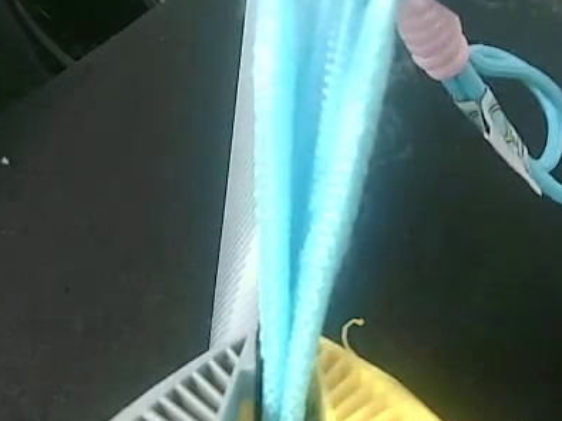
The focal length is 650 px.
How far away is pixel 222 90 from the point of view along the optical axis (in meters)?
0.40

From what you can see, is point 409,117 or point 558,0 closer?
point 558,0

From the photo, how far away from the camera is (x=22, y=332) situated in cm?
35.8

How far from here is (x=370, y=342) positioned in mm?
281

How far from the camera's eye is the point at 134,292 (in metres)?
0.34

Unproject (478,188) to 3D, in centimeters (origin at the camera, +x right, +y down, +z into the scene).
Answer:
(9.4, -1.1, 30.3)

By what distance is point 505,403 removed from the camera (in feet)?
0.81

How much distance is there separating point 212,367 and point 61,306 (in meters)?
0.27

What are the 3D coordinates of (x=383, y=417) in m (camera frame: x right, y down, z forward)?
(0.016, 0.033, 0.101)

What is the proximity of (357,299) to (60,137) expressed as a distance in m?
0.24

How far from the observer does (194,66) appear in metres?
0.42

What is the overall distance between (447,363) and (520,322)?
0.04m

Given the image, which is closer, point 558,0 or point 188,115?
point 558,0

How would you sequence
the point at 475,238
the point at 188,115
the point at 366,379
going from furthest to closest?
the point at 188,115
the point at 475,238
the point at 366,379

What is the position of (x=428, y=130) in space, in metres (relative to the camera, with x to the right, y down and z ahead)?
(0.076, -0.042, 0.332)

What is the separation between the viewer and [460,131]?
32.5 cm

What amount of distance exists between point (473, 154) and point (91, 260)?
0.699 ft

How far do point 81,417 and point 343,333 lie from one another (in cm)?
13.3

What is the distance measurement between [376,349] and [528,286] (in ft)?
0.23

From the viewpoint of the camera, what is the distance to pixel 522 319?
0.862ft

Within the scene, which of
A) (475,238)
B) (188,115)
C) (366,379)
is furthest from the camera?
(188,115)

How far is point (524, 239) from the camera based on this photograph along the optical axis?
0.28 metres

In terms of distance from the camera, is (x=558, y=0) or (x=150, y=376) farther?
(x=150, y=376)
